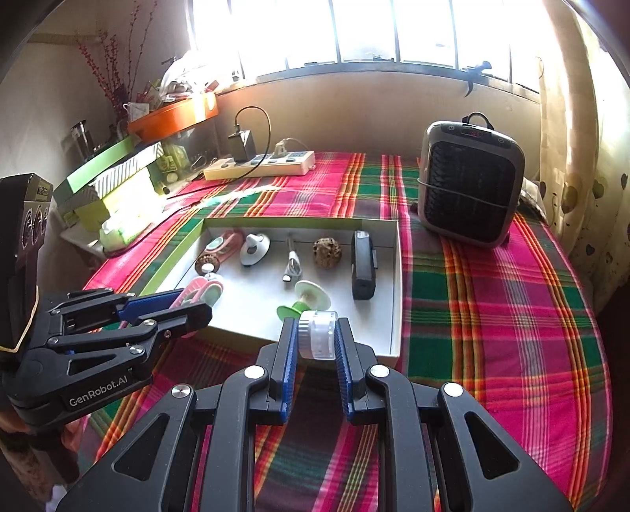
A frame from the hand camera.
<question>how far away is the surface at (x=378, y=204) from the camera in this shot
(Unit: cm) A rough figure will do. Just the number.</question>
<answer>32</answer>
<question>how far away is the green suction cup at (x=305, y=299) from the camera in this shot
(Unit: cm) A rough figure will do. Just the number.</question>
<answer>19</answer>
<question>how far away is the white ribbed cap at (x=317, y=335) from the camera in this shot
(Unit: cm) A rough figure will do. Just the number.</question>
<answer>12</answer>
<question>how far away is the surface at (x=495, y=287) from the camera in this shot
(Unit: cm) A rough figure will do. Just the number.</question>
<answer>20</answer>
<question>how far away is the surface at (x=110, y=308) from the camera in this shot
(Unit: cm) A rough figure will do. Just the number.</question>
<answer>12</answer>
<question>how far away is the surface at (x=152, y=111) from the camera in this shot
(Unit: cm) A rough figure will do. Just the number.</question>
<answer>42</answer>
